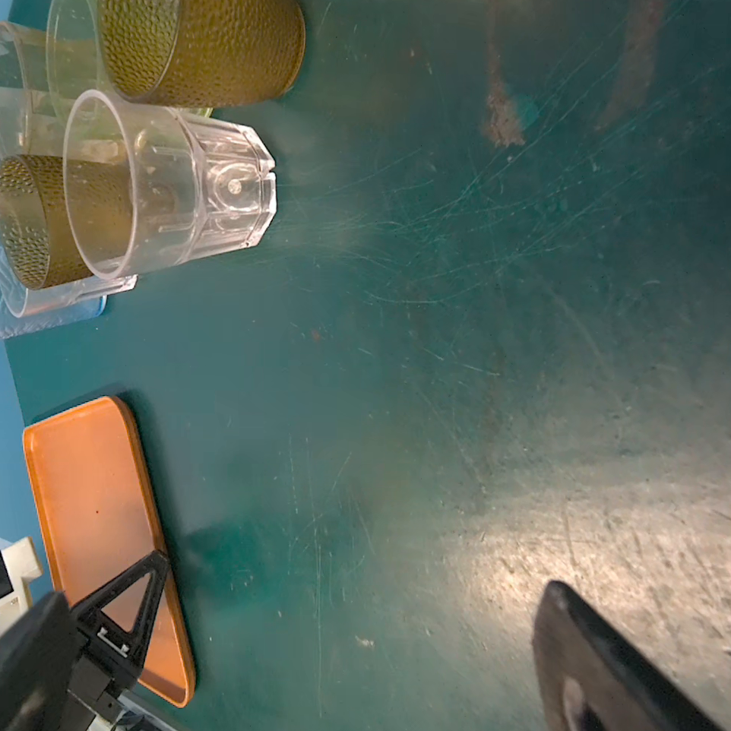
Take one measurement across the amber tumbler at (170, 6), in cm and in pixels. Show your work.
Physical size ≈ 9.4 cm
Opposite edges: (99, 6), (299, 6)
Size in pixels = 299 − 99 = 200 px
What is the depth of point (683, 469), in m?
0.164
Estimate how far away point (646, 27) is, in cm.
15.5
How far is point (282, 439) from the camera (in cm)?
31.0
